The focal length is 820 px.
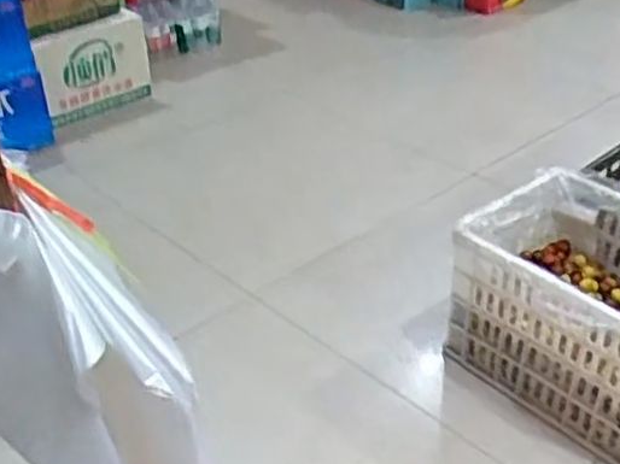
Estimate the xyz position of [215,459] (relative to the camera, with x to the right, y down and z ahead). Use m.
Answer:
(-0.152, 0.367, 1.317)

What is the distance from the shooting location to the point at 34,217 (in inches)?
24.10

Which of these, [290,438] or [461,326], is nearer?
[290,438]

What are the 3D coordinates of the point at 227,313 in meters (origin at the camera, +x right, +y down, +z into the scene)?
(-0.173, 0.174, 1.734)

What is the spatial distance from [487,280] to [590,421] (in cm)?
30.7

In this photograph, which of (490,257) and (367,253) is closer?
(490,257)

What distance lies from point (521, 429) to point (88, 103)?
183.1 centimetres

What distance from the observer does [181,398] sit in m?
0.649

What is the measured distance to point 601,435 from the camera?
4.552ft

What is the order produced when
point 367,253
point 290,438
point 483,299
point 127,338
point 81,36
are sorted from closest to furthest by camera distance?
point 127,338
point 290,438
point 483,299
point 367,253
point 81,36

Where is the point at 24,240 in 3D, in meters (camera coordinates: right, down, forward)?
(-0.198, 0.006, 0.584)

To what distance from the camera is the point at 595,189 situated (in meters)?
1.598

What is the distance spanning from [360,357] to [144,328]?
103.4 cm

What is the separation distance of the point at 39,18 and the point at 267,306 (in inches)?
53.44

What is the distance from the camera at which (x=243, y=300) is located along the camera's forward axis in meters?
1.772

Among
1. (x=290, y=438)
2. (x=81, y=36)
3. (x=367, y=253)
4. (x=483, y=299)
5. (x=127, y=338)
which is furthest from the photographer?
(x=81, y=36)

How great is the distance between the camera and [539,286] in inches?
53.23

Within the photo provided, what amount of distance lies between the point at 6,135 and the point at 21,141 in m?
0.061

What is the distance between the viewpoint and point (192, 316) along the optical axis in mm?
1703

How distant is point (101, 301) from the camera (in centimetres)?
62.9

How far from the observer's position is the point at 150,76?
2877 millimetres

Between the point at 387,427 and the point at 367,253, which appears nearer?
the point at 387,427

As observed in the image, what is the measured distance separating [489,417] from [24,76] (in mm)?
1707
